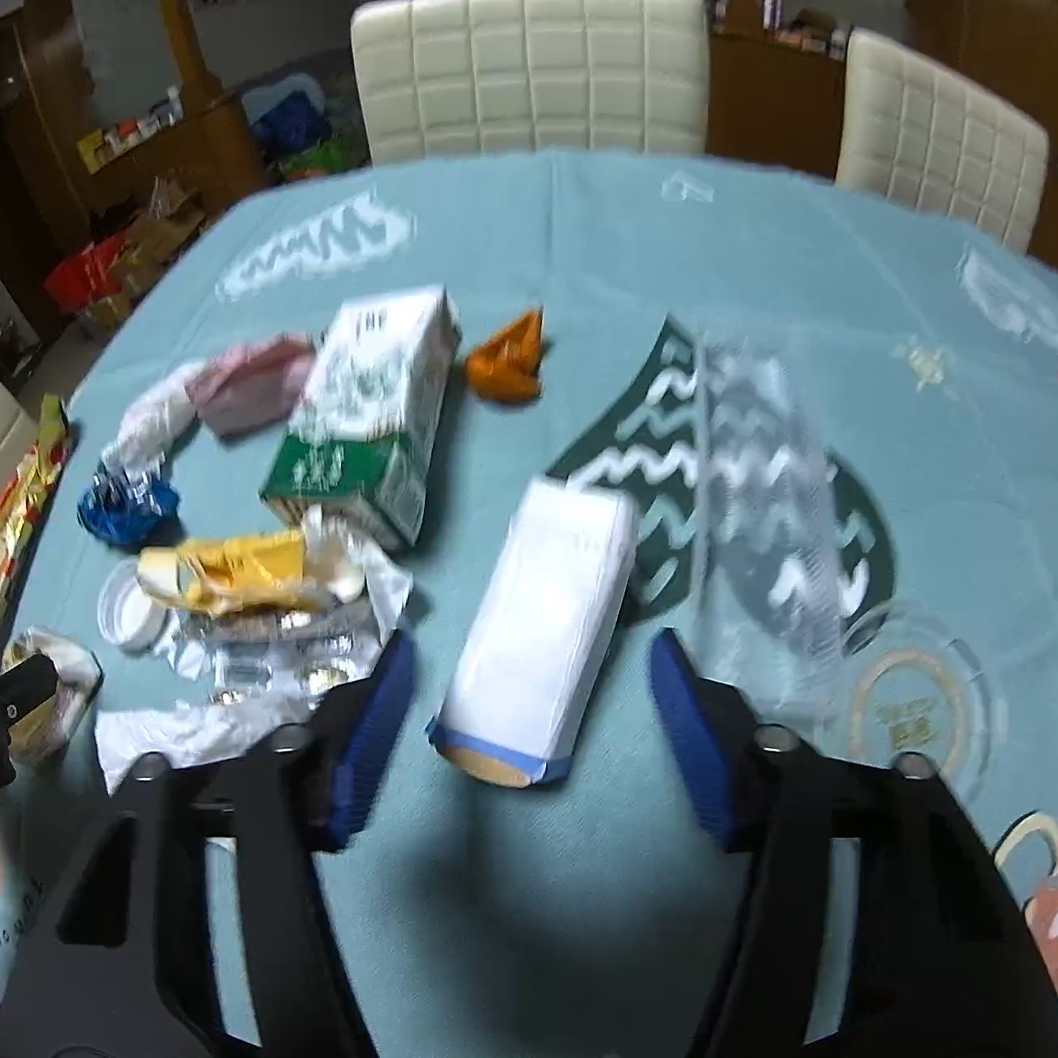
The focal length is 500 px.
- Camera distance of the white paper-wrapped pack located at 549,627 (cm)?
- 13.1 centimetres
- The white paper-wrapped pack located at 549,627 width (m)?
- 0.037 metres
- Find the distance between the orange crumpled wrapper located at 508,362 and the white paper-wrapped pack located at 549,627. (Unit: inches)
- 4.8 inches
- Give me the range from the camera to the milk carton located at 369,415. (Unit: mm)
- 163 millimetres
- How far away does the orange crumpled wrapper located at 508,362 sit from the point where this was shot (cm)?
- 20.5 centimetres
